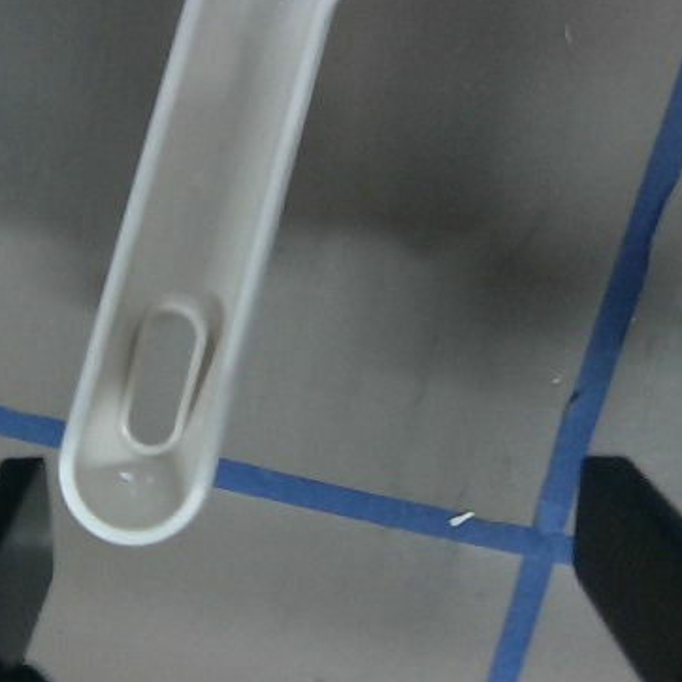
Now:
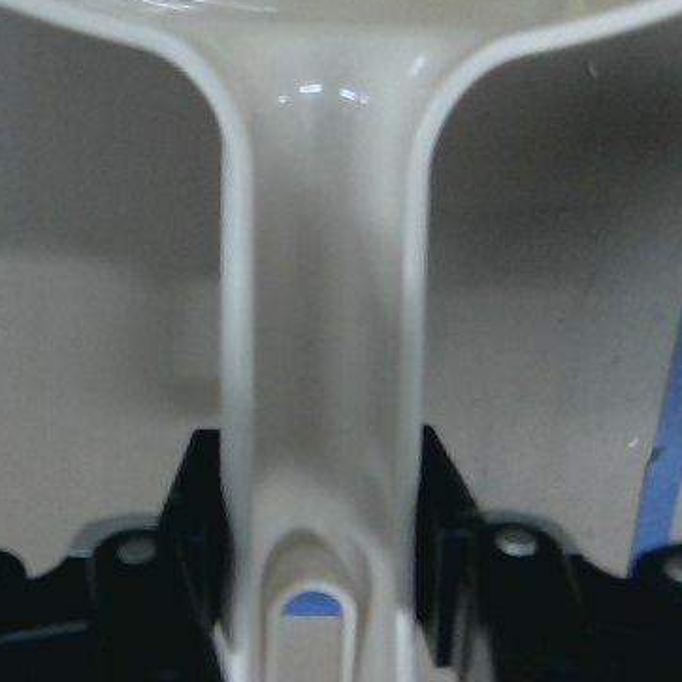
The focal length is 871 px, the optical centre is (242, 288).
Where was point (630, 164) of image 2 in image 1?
[587, 125]
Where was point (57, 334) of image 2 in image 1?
[79, 176]
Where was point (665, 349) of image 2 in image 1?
[596, 297]
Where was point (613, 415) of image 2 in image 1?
[542, 349]
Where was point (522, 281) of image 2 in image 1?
[482, 210]
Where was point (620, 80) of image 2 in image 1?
[589, 52]
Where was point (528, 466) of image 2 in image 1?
[461, 381]
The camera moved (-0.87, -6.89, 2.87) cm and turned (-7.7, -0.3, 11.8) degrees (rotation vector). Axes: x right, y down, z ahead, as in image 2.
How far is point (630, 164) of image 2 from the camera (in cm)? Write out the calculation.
Match in image 1: (587, 125)
Lens distortion: small
With the camera's turn undone = (587, 125) rotated by (7.7, 0.3, -11.8) degrees = (552, -72)
Parallax in y = -72 - 164 = -236 px
Pixels from centre = -72 - 288 = -360 px
Depth = (focal length * move down - pixels from centre * move ahead) / parallax = (871 * (-6.89) - (-360) * 2.87) / (-236) = (-6001.19 - (-1033.2)) / (-236) = -4967.99 / (-236) = 21.1 cm
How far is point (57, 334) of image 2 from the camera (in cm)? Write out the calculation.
Match in image 1: (79, 176)
Lens distortion: small
With the camera's turn undone = (79, 176) rotated by (7.7, 0.3, -11.8) degrees = (48, 92)
Parallax in y = 92 - 334 = -242 px
Pixels from centre = 92 - 288 = -196 px
Depth = (focal length * move down - pixels from centre * move ahead) / parallax = (871 * (-6.89) - (-196) * 2.87) / (-242) = (-6001.19 - (-562.52)) / (-242) = -5438.67 / (-242) = 22.5 cm
